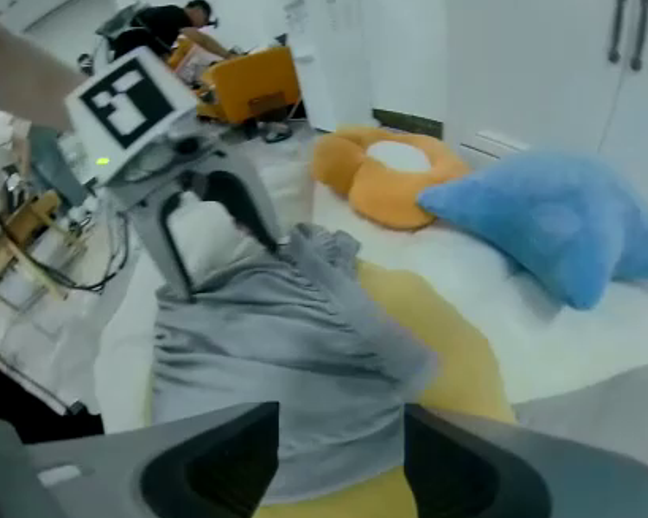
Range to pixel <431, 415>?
Roughly 7.3 cm.
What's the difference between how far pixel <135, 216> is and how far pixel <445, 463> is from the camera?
Around 11.0 cm deeper.
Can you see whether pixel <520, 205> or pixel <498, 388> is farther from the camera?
Pixel <520, 205> is the more distant one.
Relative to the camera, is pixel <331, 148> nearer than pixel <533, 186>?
No.
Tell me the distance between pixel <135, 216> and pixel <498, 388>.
32.3 cm
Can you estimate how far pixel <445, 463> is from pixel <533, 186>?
Looks like 27.8 cm.
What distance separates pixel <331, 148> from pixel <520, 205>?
30.6 cm
